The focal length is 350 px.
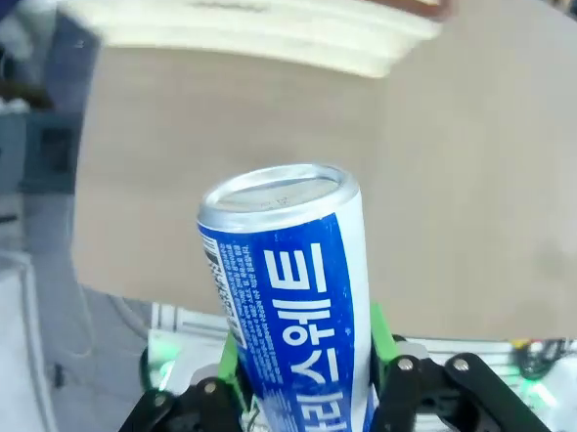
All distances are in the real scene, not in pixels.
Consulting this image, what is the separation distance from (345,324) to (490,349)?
2.419ft

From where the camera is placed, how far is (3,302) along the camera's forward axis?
1197 mm

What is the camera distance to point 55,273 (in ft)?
4.511

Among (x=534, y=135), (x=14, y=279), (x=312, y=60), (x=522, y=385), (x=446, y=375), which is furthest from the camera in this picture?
(x=14, y=279)

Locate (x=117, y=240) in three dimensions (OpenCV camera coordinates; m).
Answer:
(-0.240, 0.034, 0.459)

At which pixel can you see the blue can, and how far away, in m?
(297, 299), 0.101 m

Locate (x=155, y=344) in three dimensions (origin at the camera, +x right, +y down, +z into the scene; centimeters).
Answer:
(-25.4, 24.3, 61.4)

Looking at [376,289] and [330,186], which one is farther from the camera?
[376,289]

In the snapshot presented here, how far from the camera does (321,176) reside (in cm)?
11.0

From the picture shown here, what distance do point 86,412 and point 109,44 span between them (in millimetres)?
1826

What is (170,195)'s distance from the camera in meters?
0.456

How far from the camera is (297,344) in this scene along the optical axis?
10.7 cm

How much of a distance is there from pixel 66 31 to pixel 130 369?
5.145 ft

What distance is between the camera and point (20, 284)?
1321 mm

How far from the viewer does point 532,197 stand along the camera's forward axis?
0.473 metres

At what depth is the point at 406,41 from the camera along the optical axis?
299 millimetres

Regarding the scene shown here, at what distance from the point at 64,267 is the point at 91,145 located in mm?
1232

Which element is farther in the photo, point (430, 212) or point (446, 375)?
point (430, 212)
